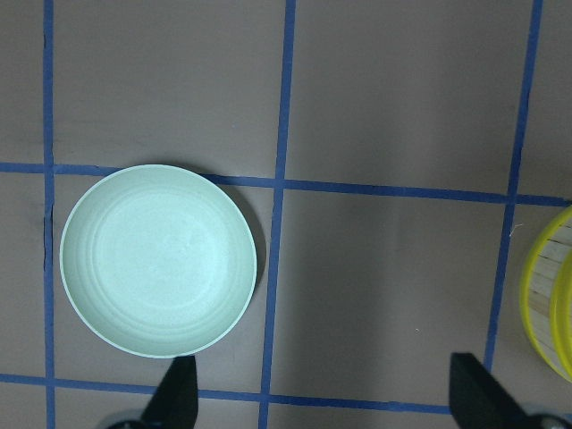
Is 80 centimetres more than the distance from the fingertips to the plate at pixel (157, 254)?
Yes
